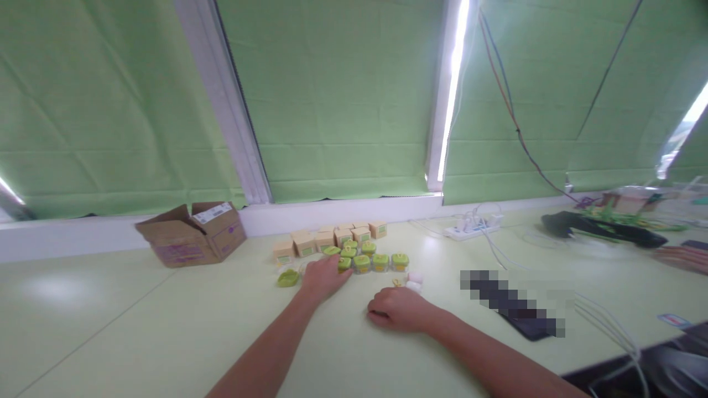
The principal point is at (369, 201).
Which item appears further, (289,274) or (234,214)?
(234,214)

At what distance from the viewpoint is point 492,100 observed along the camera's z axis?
0.689 metres

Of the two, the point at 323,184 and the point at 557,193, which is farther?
the point at 557,193

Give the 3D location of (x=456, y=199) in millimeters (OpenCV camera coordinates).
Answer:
(389, -14, 806)

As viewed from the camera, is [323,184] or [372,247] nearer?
[372,247]

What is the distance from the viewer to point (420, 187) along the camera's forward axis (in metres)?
0.858

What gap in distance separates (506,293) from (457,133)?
27.66 inches

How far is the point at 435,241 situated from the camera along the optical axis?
2.073ft

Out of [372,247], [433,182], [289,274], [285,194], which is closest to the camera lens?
[289,274]

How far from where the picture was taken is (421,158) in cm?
83.1

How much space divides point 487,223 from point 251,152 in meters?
0.945

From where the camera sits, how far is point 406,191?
845 mm

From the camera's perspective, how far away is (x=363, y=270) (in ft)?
1.545

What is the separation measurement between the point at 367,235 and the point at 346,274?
18.7cm

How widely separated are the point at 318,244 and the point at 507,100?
1.000 metres

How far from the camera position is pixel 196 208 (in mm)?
627

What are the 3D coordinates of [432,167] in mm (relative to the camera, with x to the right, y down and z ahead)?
(296, -213, 840)

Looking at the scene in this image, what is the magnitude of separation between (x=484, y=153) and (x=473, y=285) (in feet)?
2.210

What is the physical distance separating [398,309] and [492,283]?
24.6 cm

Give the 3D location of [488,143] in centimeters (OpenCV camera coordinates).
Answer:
(50.2, -32.2, 75.8)

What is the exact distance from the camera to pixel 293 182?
747 millimetres

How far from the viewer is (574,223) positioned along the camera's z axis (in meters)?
0.633

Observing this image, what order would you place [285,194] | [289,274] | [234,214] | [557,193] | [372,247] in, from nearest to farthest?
[289,274] → [372,247] → [234,214] → [285,194] → [557,193]
